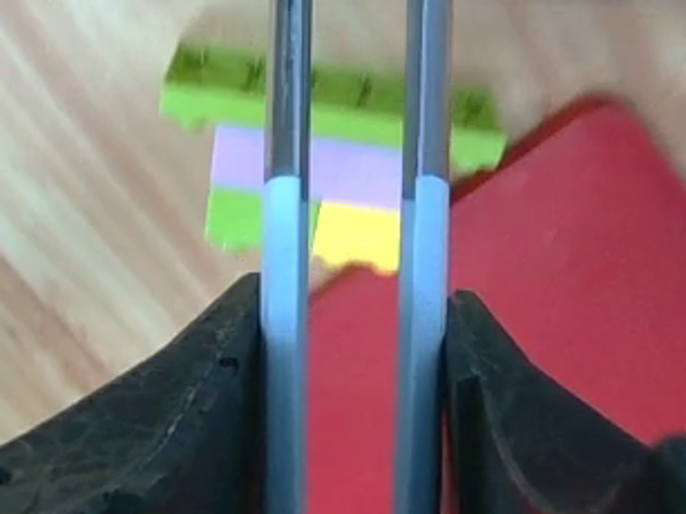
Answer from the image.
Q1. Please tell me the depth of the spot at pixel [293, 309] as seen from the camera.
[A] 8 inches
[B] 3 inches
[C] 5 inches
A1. [C]

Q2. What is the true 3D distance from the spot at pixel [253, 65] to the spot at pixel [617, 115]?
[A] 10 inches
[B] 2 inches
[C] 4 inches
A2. [C]

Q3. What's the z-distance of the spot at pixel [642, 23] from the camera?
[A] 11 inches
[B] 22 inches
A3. [A]

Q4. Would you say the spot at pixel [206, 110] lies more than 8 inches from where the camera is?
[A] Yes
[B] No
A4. [A]

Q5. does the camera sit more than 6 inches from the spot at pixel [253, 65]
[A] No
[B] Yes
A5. [B]

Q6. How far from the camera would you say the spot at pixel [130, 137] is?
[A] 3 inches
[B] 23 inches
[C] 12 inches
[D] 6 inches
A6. [C]

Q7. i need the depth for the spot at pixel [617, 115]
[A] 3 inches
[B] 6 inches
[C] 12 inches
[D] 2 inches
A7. [C]

